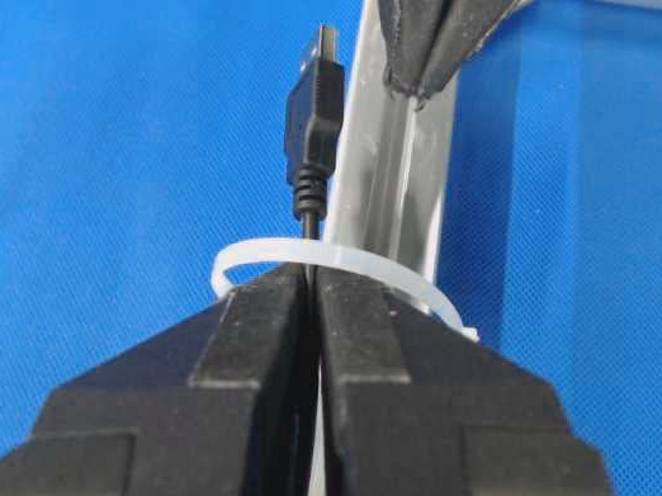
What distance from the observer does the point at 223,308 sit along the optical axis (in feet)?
0.40

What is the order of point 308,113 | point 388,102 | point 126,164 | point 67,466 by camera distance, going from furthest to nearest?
point 126,164 → point 388,102 → point 308,113 → point 67,466

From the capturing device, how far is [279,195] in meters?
0.24

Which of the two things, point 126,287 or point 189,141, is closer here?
point 126,287

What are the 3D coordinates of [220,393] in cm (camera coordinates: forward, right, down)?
(9.1, -1.2, 1.6)

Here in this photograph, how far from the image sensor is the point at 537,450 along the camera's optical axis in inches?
3.13

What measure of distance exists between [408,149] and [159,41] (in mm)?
96

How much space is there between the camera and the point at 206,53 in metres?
0.26

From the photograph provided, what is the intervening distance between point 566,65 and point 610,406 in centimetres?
11.1

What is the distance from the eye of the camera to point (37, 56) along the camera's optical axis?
259 millimetres

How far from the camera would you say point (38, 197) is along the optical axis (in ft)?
0.78

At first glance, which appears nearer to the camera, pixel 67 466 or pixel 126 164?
pixel 67 466

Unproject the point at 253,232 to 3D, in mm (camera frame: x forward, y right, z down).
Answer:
(236, -22, -4)

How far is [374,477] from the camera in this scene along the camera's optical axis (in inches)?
3.11

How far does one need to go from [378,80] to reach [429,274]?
2.27 inches

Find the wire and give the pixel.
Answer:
[311,128]

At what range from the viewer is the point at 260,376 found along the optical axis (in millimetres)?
97
